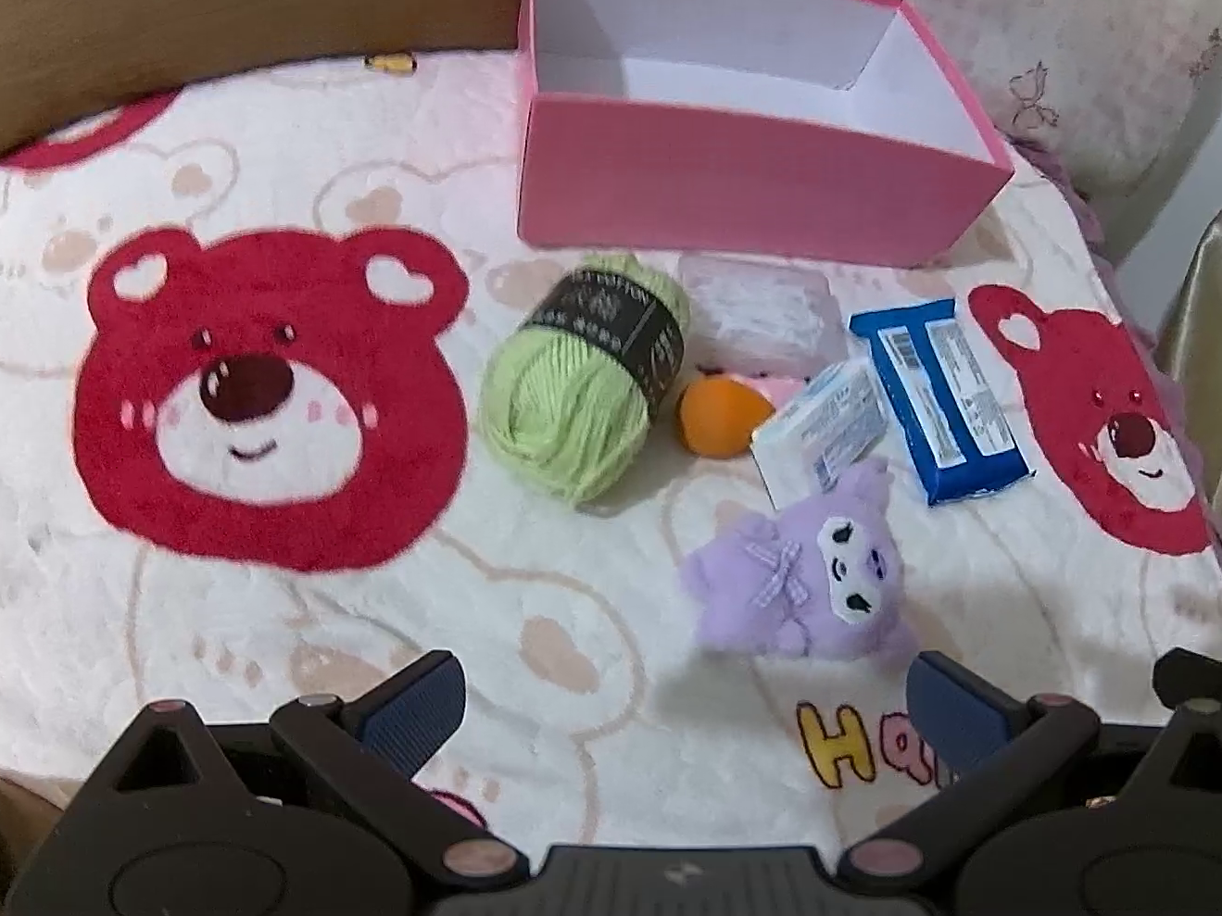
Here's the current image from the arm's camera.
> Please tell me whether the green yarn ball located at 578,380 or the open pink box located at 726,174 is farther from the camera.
open pink box
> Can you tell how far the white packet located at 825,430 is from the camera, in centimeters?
35.1
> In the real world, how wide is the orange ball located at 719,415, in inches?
1.7
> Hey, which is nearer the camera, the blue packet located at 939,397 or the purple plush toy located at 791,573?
purple plush toy
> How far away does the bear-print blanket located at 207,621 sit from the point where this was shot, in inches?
10.2
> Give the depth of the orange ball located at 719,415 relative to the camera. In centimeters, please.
34.6
